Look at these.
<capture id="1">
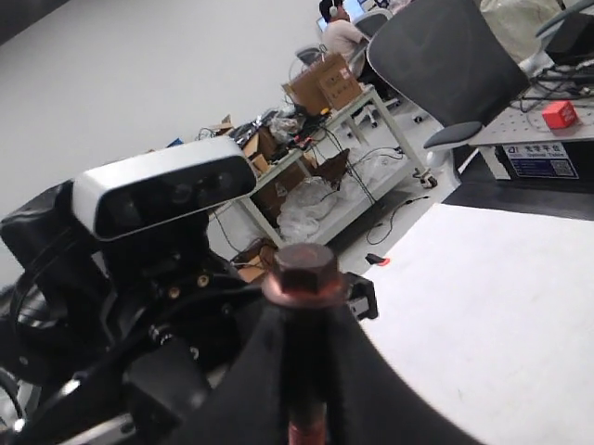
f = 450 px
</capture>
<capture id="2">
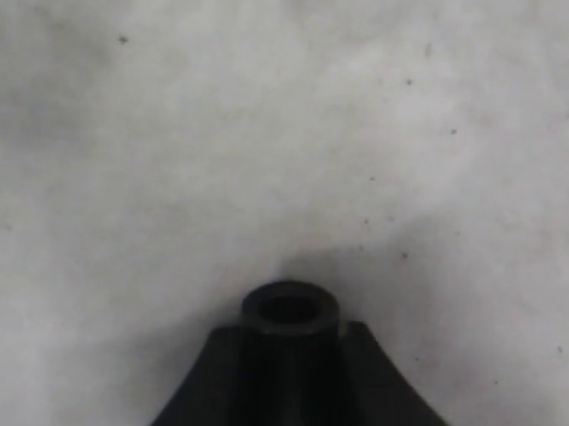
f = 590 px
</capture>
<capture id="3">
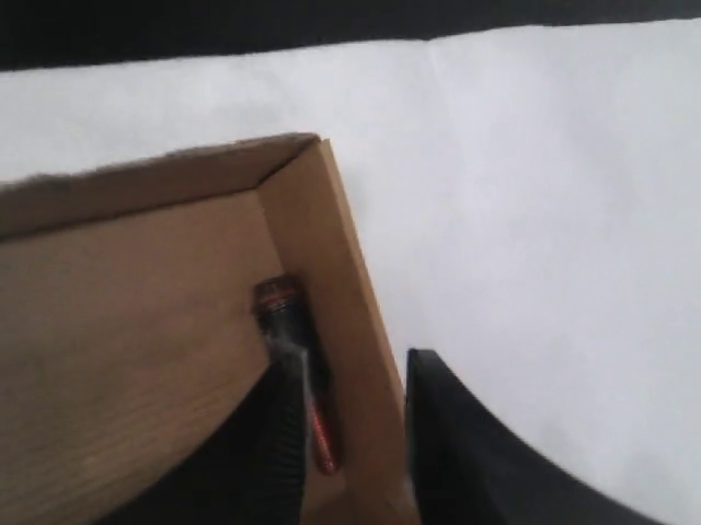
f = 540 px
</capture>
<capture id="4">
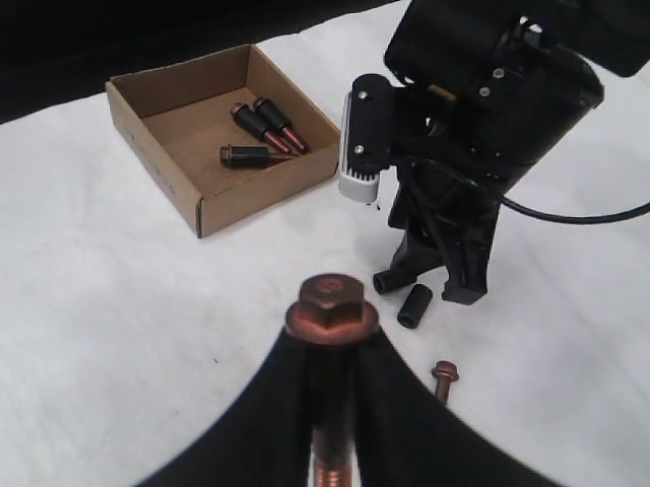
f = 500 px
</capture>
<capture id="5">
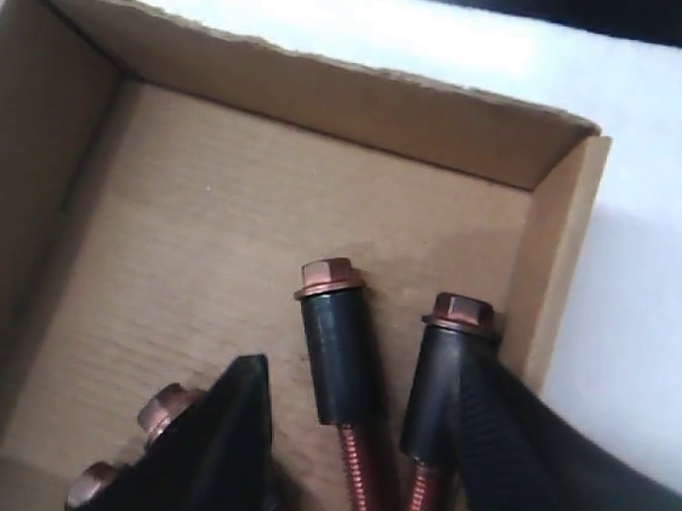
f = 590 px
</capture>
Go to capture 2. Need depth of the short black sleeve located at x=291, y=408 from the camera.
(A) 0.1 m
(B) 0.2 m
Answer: A
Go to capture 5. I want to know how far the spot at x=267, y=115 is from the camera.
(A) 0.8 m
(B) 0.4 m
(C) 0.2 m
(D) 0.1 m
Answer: C
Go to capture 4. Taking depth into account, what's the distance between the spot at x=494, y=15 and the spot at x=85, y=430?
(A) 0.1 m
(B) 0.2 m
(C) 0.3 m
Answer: C
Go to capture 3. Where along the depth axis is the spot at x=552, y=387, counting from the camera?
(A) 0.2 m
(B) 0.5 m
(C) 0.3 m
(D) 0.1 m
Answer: C
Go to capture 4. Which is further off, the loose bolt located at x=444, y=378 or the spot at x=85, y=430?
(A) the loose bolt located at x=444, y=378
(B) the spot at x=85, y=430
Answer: A
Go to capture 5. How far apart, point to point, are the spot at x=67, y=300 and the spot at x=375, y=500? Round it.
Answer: 0.1 m
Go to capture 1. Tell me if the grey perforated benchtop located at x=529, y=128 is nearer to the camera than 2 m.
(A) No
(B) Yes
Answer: B
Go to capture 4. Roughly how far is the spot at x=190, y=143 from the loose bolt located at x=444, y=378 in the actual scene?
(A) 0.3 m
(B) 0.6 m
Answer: A
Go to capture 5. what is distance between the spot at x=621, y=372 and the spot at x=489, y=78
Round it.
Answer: 0.1 m
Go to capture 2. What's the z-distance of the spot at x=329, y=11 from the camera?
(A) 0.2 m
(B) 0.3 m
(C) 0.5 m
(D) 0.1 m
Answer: D
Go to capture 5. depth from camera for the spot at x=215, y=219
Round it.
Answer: 0.2 m
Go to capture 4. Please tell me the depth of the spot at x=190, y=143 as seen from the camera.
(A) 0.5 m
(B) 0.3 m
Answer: A
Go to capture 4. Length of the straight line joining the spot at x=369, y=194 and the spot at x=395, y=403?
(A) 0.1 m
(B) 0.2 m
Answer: B
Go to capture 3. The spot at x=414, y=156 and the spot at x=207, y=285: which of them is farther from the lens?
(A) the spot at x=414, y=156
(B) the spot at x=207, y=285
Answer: A
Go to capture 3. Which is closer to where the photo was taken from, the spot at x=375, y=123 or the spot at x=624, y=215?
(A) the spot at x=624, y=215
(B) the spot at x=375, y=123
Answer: B
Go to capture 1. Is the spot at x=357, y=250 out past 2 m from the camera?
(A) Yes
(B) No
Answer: A
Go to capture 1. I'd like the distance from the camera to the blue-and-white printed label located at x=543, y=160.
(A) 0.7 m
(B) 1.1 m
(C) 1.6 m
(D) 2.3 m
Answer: A
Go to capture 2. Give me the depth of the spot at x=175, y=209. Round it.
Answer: 0.1 m
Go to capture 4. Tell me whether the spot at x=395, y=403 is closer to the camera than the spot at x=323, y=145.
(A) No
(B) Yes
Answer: B
